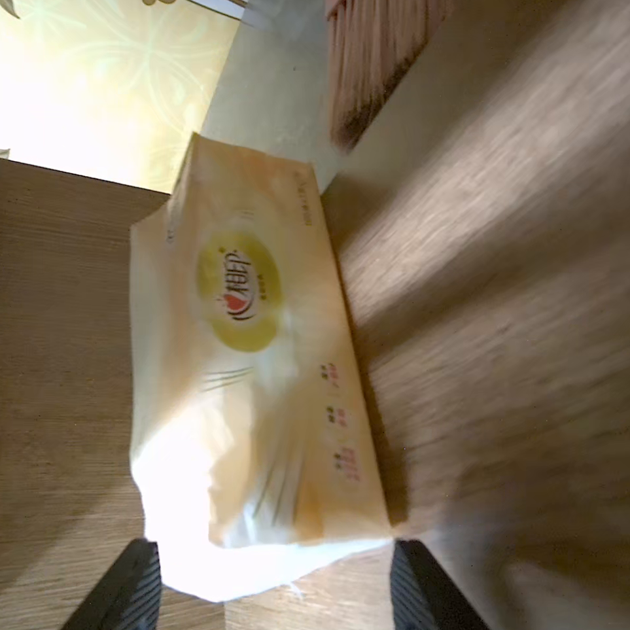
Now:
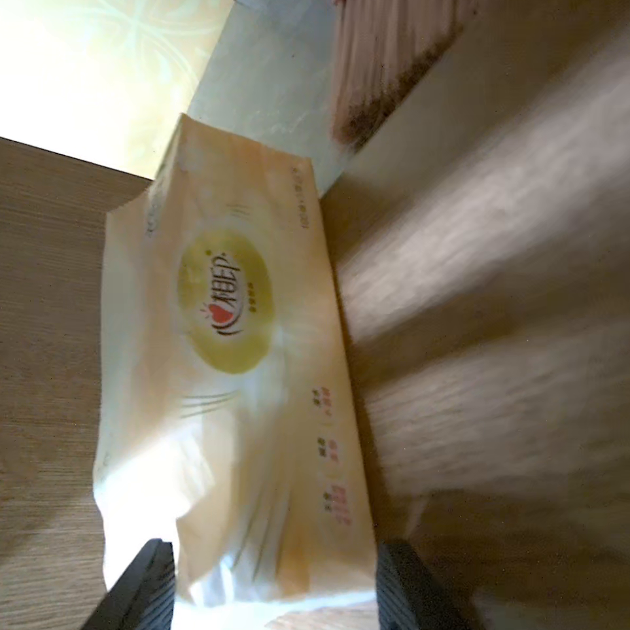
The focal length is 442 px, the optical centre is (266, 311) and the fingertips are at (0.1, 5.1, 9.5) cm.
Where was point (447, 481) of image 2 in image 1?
[435, 430]
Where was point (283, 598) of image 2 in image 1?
[301, 542]
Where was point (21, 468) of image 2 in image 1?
[66, 461]
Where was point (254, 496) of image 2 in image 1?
[270, 455]
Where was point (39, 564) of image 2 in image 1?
[85, 546]
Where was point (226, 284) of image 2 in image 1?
[238, 276]
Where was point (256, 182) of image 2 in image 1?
[262, 187]
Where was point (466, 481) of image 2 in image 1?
[449, 427]
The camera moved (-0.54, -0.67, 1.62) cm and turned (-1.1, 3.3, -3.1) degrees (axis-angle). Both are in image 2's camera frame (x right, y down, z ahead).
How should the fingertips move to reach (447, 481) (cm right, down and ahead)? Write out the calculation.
In image 1: (435, 430)
Lens distortion: small
Without the rotation = (435, 430) rotated by (1.1, -3.3, 3.1) degrees = (399, 427)
Shift in y = 427 − 481 = -54 px
Pixels from centre = 427 − 311 = 116 px
Depth = (focal length × move down − pixels from centre × move ahead) ÷ shift = (442 × (-0.67) − 116 × 1.62) ÷ (-54) = (-296.14 − 187.92) ÷ (-54) = -484.06 ÷ (-54) = 9.0 cm
Right of the camera ≈ 3.7 cm
Down from the camera ≈ 3.2 cm
From the fingertips = (right, down, depth) − fingertips = (3.7, 3.2, 9.0) − (0.1, 5.1, 9.5) = (3.6, -1.9, -0.5) cm
If I closed now, would that point be between the fingertips? no
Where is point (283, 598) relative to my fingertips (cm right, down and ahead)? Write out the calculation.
In image 1: (301, 542)
Lens distortion: small
Without the rotation = (301, 542) rotated by (1.1, -3.3, 3.1) degrees = (263, 532)
Shift in y = 532 − 598 = -66 px
Pixels from centre = 532 − 311 = 221 px
Depth = (focal length × move down − pixels from centre × move ahead) ÷ shift = (442 × (-0.67) − 221 × 1.62) ÷ (-66) = (-296.14 − 358.02) ÷ (-66) = -654.16 ÷ (-66) = 9.9 cm
Right of the camera ≈ 0.4 cm
Down from the camera ≈ 6.0 cm
From the fingertips = (right, down, depth) − fingertips = (0.4, 6.0, 9.9) − (0.1, 5.1, 9.5) = (0.3, 0.9, 0.4) cm
If I closed now, would that point be between the fingertips? maybe
